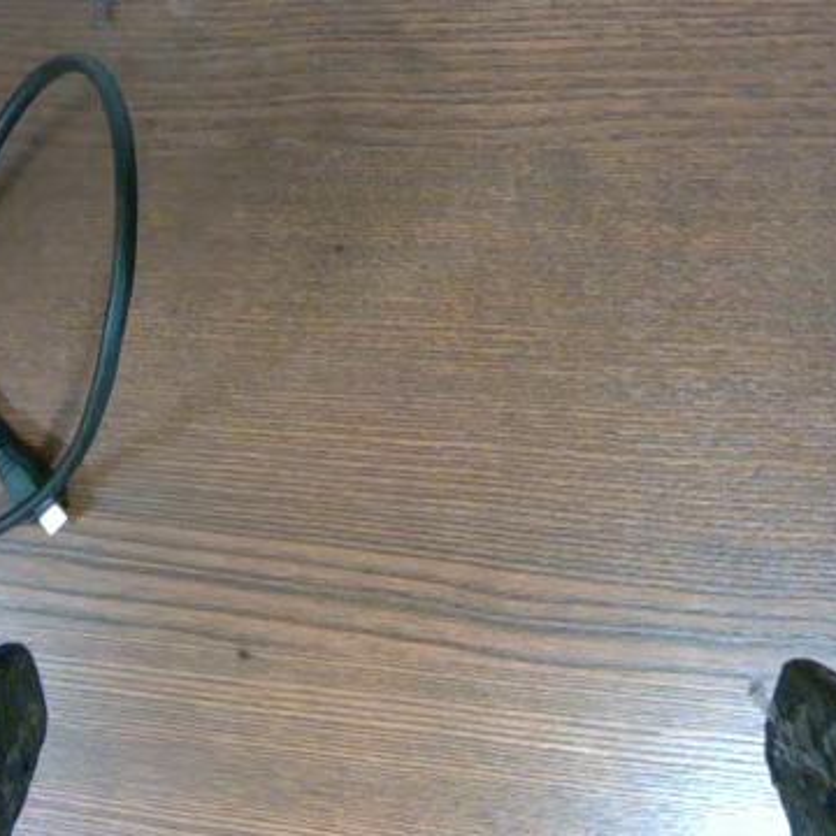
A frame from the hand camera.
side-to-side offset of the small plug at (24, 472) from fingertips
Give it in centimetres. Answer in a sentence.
The sideways correction needed to align the end effector with the small plug at (24, 472) is 13.8 cm to the left.
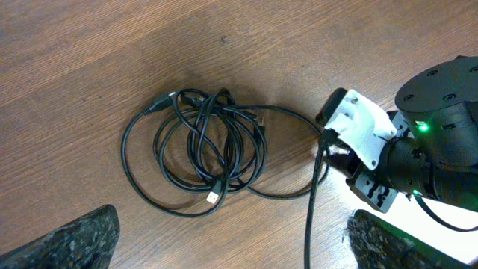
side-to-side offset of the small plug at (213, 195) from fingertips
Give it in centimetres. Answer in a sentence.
The sideways correction needed to align the end effector with the small plug at (213, 195) is 3.6 cm to the left.
